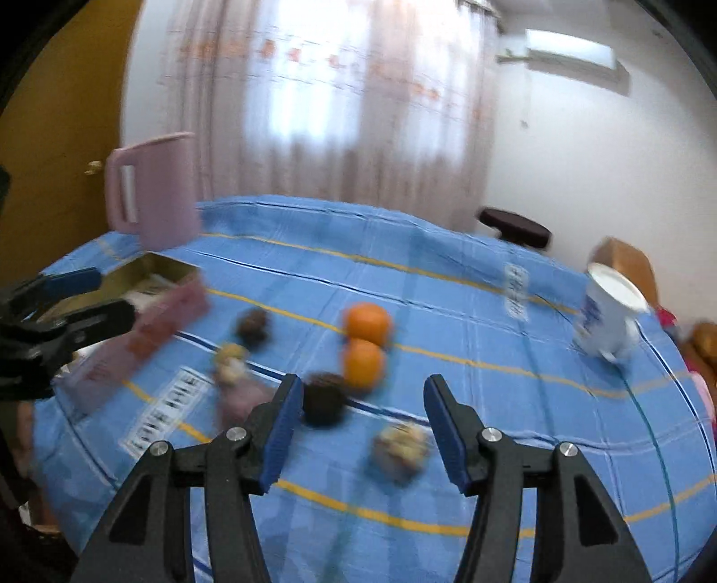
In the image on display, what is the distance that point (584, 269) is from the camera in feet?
5.76

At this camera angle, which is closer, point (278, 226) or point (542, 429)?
point (542, 429)

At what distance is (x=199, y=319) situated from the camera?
10.31 inches

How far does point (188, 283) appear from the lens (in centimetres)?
23.9

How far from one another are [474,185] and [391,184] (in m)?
1.02

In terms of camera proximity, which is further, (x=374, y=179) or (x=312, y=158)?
(x=374, y=179)

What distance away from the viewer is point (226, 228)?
470 millimetres

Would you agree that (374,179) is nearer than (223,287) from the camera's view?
No

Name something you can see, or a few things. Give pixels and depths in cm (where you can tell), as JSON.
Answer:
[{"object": "cup", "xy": [609, 314]}, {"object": "dark round fruit", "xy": [323, 398], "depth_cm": 17.1}]

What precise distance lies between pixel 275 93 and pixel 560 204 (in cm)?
222.5

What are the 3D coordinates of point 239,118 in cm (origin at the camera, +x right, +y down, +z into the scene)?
(-49.2, -76.4, 83.0)

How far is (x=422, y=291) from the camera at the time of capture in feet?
1.14

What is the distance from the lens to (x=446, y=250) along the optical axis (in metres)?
0.38

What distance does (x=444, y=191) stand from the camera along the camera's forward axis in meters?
1.89

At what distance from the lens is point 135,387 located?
17.4cm

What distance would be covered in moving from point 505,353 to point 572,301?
0.639ft

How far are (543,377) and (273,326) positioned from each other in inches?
11.08

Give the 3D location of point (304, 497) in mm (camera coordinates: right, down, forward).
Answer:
(-34, 114, 135)
